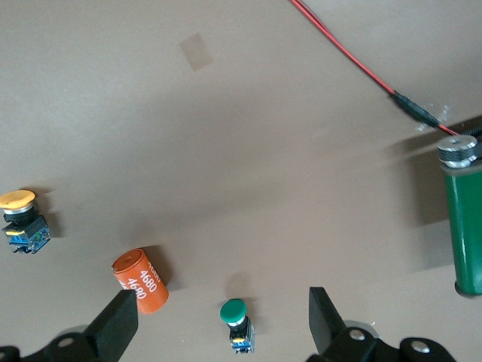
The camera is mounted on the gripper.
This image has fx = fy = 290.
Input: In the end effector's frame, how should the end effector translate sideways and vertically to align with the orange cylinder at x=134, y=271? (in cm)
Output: left 13.0 centimeters; down 6.8 centimeters
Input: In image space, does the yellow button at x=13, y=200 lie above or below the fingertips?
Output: above
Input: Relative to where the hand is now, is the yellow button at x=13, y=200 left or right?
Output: left
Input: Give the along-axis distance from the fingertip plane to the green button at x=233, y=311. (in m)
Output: 0.237 meters
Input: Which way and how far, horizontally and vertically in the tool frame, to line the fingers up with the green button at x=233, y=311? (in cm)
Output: left 0.4 centimeters; down 13.9 centimeters
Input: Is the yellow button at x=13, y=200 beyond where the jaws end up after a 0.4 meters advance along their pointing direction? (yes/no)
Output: no
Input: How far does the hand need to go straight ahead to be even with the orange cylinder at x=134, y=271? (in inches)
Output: 8.0 inches
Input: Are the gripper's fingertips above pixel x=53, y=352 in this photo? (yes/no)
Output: yes
